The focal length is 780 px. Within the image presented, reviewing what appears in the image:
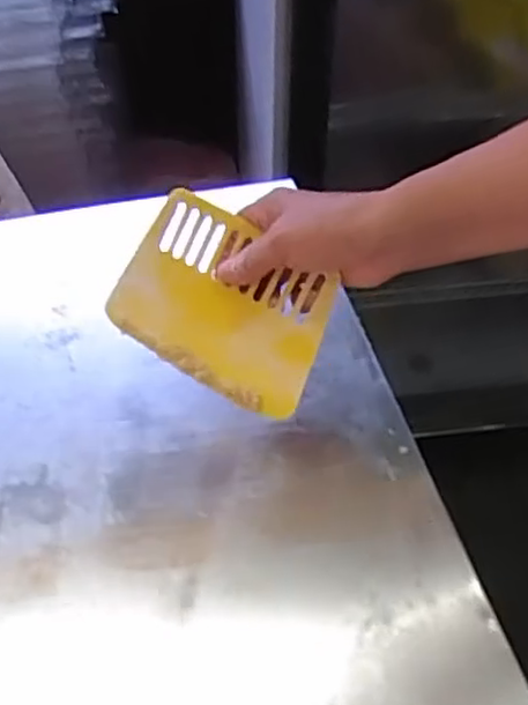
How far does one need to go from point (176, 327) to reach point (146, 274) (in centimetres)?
5.3

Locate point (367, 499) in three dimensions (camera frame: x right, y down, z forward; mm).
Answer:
(72, 103, 544)

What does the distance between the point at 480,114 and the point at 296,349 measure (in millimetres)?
632

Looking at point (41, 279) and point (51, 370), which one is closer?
point (51, 370)

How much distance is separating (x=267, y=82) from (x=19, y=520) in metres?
1.336

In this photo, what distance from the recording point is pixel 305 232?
0.498m

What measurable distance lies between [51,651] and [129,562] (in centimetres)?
7.1

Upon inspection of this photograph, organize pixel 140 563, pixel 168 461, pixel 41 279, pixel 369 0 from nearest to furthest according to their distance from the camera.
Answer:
pixel 140 563, pixel 168 461, pixel 41 279, pixel 369 0

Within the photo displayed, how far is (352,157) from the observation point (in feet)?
3.271

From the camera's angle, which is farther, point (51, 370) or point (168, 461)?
point (51, 370)

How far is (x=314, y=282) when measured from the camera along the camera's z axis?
0.536 m

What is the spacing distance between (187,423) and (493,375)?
39.75 inches

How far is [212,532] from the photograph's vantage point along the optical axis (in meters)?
0.523

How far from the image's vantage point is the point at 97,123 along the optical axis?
116.5 cm

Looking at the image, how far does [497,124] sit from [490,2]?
0.150 meters

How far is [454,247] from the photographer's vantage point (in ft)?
1.588

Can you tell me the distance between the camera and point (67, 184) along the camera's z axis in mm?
1230

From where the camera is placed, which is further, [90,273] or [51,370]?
[90,273]

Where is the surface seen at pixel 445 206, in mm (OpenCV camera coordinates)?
(108, -87, 466)

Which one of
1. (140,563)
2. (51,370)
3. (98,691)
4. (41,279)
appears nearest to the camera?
(98,691)

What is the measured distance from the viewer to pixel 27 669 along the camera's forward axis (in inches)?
18.12

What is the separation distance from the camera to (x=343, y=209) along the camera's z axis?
502mm

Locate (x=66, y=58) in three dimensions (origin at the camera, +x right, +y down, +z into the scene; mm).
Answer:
(-273, -405, 1076)
